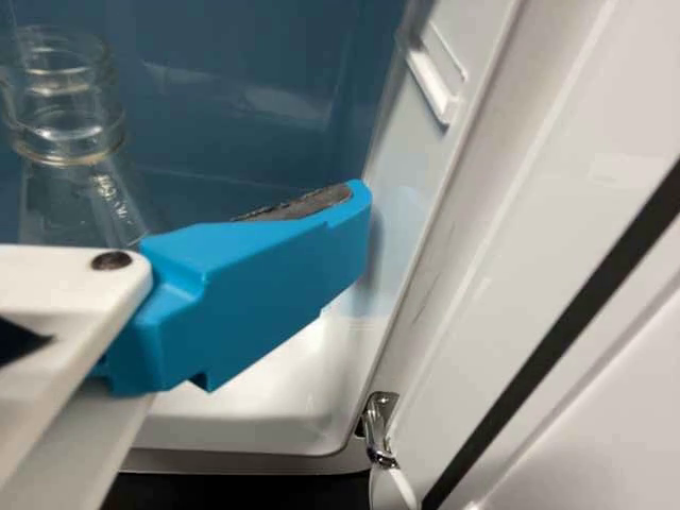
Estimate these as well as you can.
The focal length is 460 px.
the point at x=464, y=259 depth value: 0.128 m
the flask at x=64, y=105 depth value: 0.146 m
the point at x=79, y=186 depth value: 0.163 m
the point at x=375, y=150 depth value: 0.192 m
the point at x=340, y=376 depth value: 0.219 m
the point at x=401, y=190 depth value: 0.153 m
